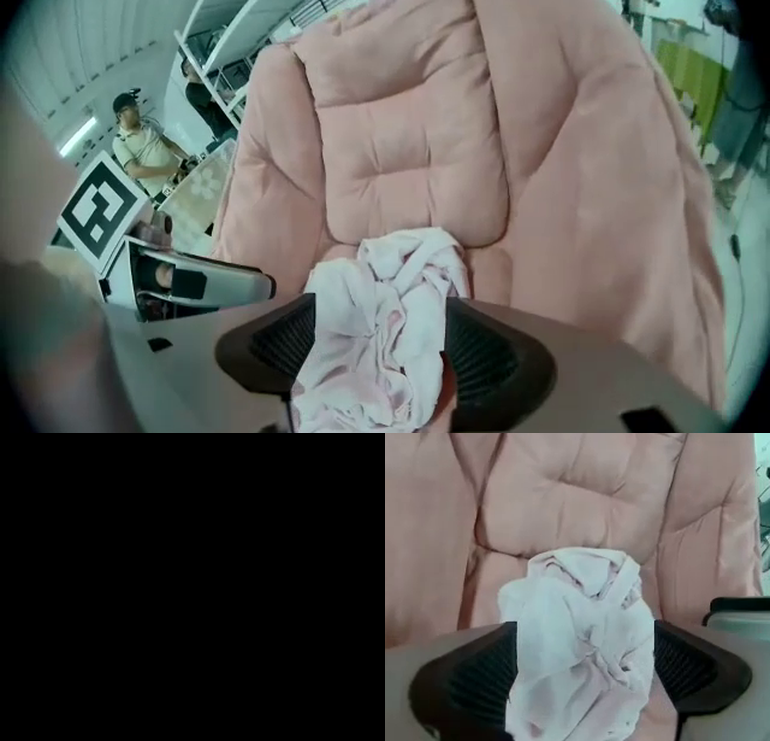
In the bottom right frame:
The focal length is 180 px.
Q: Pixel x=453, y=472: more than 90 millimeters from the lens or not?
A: yes
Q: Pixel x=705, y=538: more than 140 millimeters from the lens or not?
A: yes
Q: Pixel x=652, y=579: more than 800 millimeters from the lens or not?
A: no
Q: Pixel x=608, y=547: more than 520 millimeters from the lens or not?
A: no
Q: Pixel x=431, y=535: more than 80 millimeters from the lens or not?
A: yes
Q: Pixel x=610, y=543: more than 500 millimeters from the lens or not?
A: no
